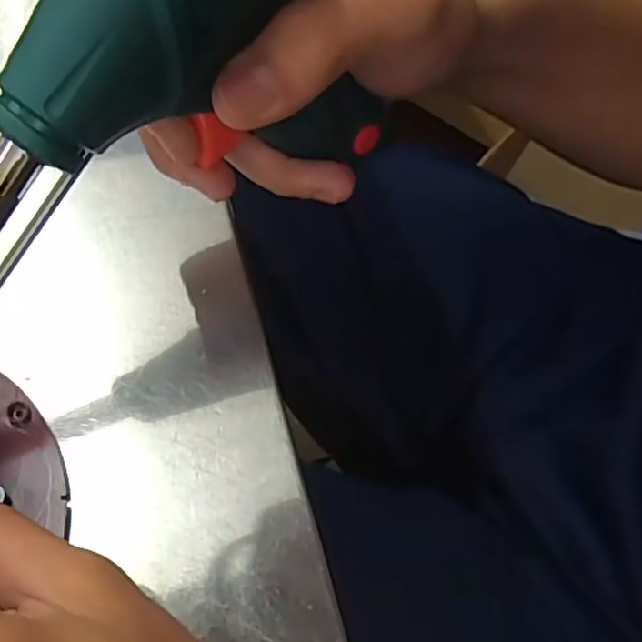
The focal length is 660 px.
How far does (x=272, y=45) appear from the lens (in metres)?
0.17

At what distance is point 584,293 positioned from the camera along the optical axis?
423 millimetres

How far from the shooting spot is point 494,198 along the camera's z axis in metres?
0.48

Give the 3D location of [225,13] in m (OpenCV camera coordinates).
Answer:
(-0.023, -0.070, 0.152)

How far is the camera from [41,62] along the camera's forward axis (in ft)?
0.46

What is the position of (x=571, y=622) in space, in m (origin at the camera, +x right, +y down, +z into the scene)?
(0.105, 0.135, 0.324)

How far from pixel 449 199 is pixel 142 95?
0.34 metres

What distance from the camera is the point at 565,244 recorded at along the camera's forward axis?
1.485 feet

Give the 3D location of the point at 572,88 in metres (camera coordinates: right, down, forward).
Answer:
(0.096, -0.094, 0.305)

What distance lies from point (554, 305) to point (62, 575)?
339 mm

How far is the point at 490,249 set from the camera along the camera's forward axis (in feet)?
1.45

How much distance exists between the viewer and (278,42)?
170 mm

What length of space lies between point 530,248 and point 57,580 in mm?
364

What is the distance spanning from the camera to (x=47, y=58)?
14.0cm

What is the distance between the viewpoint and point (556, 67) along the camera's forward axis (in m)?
0.29
